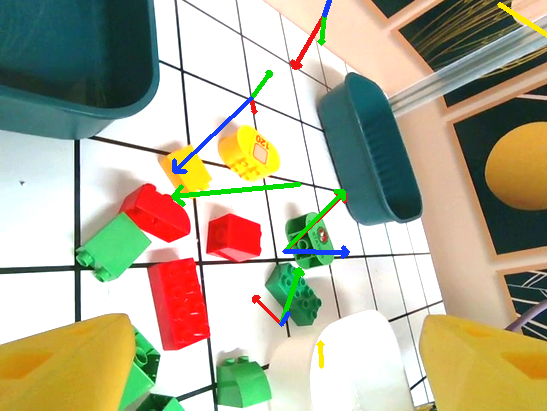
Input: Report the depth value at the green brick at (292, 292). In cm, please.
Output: 34.0 cm
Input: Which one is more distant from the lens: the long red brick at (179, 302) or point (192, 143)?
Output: point (192, 143)
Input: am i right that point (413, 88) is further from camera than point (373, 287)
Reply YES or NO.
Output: YES
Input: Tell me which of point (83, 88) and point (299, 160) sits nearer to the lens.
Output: point (83, 88)
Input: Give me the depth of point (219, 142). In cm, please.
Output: 35.7 cm
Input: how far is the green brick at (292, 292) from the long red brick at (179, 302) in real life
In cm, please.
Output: 12.8 cm
